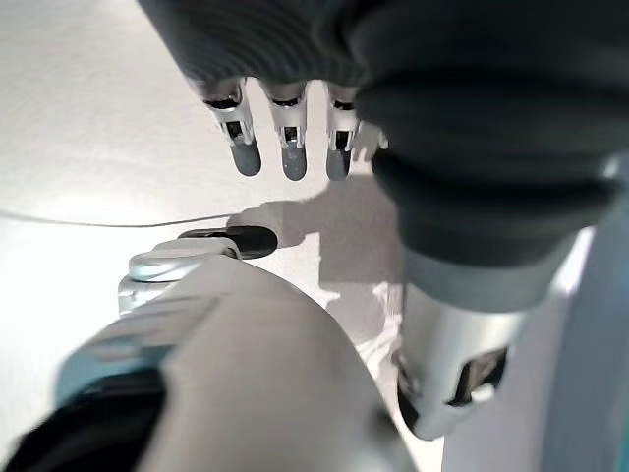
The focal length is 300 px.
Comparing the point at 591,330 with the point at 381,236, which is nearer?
the point at 591,330

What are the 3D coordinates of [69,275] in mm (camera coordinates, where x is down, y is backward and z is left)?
(28, -529, 417)

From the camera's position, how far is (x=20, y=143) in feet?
1.626

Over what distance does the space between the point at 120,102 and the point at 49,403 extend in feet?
1.782

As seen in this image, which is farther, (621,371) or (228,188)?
(228,188)

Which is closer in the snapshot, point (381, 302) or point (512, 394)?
point (512, 394)

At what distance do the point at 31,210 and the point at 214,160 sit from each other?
0.311 m

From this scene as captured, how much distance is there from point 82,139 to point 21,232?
0.605ft

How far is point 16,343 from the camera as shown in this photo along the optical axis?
512mm

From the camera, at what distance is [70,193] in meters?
0.522

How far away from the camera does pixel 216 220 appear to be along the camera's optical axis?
0.611 metres

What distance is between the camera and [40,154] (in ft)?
1.659

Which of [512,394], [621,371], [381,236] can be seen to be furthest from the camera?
[381,236]

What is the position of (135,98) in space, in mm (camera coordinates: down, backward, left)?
(-290, -553, 317)

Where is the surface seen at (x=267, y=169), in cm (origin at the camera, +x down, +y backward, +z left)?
(-19.2, -64.5, 9.1)

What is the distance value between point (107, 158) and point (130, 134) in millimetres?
59

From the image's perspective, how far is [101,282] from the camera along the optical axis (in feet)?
1.781

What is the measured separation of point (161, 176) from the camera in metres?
0.567

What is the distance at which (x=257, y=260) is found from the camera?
0.656m

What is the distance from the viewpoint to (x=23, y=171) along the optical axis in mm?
500

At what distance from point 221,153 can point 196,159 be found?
0.051 metres

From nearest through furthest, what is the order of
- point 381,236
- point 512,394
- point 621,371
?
point 621,371, point 512,394, point 381,236

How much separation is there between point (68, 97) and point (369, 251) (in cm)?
63.3
